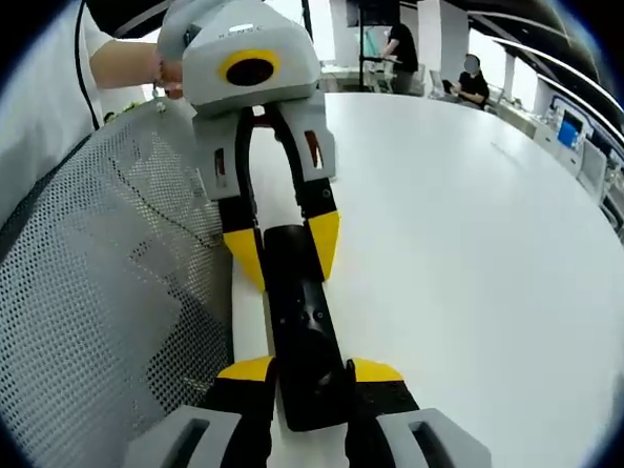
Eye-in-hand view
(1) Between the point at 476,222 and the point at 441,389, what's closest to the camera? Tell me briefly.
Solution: That's the point at 441,389.
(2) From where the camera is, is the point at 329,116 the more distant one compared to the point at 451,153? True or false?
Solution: true
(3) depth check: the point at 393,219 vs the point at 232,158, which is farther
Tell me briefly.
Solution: That would be the point at 393,219.
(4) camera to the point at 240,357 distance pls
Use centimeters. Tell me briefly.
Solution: 12.6 centimetres, roughly.
